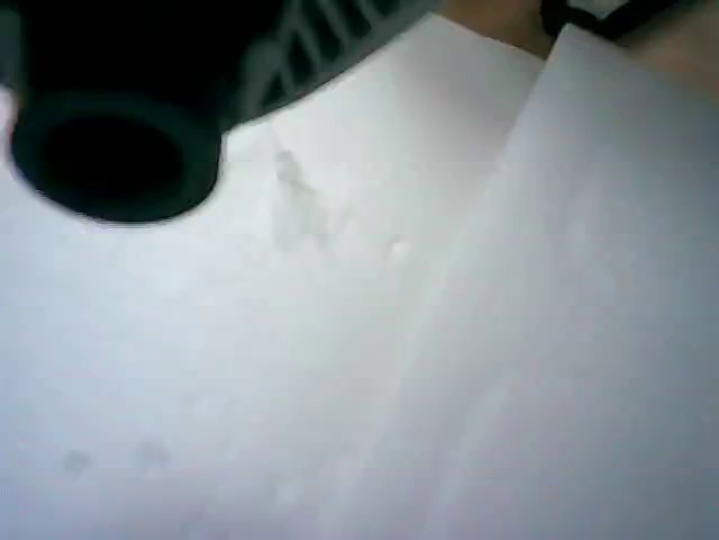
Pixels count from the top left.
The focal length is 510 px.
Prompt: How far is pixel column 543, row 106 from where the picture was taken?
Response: 20.5 centimeters

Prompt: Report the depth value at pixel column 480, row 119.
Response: 20.5 centimeters

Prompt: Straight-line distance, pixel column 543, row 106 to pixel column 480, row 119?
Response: 2.6 centimeters

